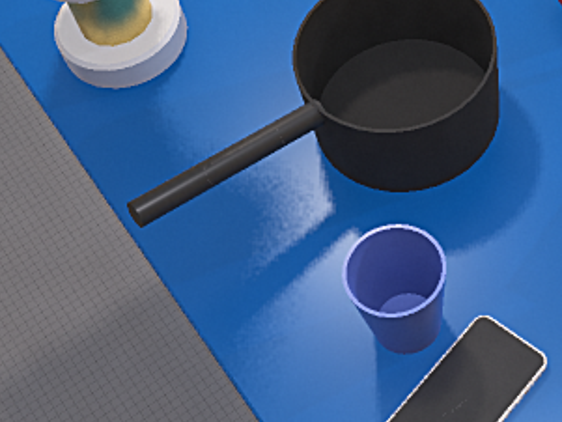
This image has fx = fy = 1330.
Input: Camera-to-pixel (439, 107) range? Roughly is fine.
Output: 1162 mm
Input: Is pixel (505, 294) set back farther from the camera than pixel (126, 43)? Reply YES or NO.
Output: NO
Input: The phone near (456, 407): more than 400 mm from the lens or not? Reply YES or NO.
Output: YES
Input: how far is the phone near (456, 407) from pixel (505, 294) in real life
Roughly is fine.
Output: 107 mm
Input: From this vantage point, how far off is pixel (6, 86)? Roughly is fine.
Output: 2092 mm
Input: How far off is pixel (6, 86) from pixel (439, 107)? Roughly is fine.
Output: 1083 mm
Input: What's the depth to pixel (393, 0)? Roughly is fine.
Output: 1163 mm
